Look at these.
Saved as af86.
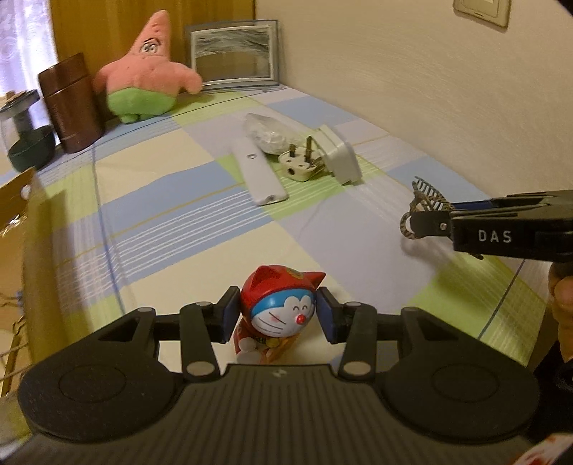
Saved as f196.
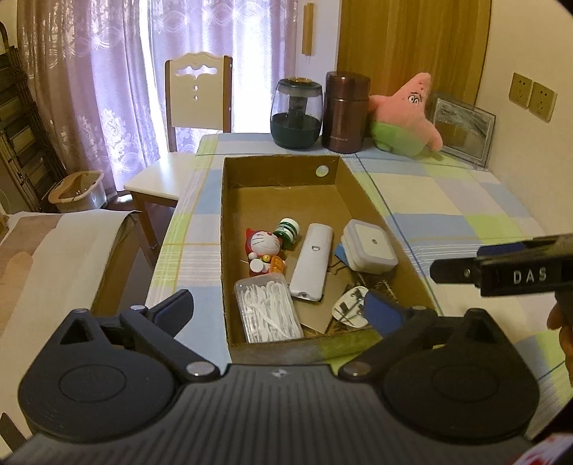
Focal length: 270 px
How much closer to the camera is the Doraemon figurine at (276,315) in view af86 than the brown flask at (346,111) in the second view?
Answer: 433mm.
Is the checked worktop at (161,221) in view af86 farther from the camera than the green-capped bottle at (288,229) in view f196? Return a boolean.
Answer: False
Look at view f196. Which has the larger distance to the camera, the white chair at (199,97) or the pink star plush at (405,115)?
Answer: The white chair.
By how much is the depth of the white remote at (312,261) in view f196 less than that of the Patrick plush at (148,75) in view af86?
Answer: 65mm.
